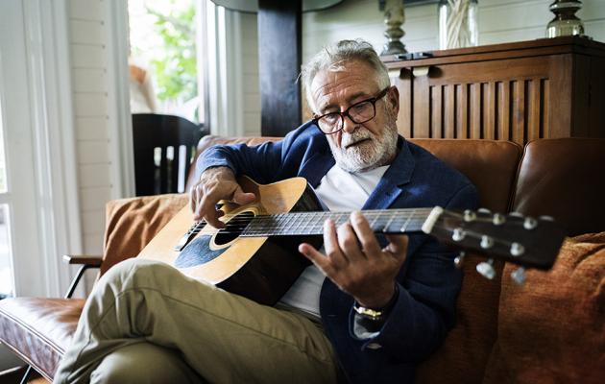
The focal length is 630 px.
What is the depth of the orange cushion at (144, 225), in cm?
220.3
